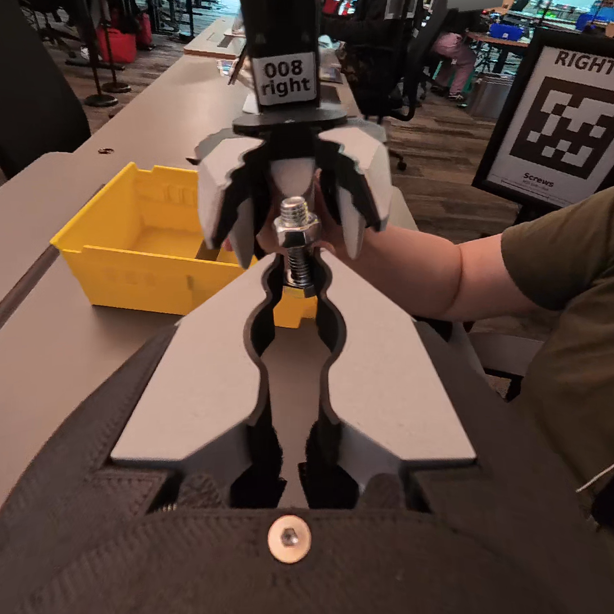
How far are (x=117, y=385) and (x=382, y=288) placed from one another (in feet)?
1.23

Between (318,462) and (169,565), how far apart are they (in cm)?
32.5

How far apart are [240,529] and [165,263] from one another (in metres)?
0.37

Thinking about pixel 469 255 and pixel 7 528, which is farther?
pixel 469 255

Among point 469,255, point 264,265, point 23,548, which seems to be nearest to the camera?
point 23,548

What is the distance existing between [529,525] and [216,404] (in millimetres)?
57

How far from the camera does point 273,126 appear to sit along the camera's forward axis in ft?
0.67

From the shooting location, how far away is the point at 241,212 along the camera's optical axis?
0.18 metres

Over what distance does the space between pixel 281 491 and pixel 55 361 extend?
0.28 meters

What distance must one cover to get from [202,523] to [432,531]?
3.3cm

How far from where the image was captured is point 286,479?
1.119 feet

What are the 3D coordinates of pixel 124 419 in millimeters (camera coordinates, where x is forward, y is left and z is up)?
(72, 36, -21)

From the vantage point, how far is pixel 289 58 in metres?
0.21

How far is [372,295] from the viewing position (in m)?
0.11

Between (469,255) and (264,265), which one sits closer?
(264,265)

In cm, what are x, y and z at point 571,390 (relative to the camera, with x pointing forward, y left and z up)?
(34.1, -24.1, -7.4)

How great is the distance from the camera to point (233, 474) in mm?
77

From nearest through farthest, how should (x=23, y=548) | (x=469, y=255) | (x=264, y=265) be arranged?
1. (x=23, y=548)
2. (x=264, y=265)
3. (x=469, y=255)

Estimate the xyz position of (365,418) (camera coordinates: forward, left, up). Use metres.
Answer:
(0.073, -0.011, -0.021)

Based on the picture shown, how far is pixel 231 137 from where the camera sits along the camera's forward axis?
0.20 m

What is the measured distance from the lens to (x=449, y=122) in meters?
3.60

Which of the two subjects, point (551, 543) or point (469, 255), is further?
point (469, 255)

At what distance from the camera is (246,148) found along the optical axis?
0.18 meters
